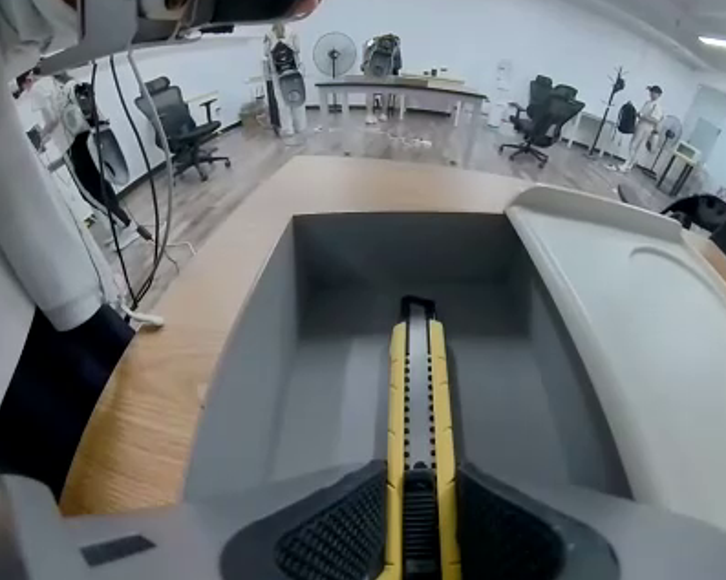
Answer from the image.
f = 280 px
depth of point (273,275)
(in cm) Answer in JSON.
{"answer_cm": 12.8}

depth of point (639,385)
(in cm) Answer in JSON.
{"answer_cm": 5.5}

depth of point (397,205)
(in cm) Answer in JSON.
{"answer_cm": 28.1}

depth of the yellow utility knife at (417,403)
(in cm) Answer in JSON.
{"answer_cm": 10.8}

depth of the open box at (242,388)
(in cm) Answer in JSON.
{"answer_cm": 9.9}

depth of point (463,432)
(in cm) Answer in JSON.
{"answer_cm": 11.0}

From where this photo was taken, how far away is point (571,90) in cm? Answer in JSON.
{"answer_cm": 206.5}

How much distance separates the camera from point (589,127) in cm? Answer in JSON.
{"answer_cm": 333.2}

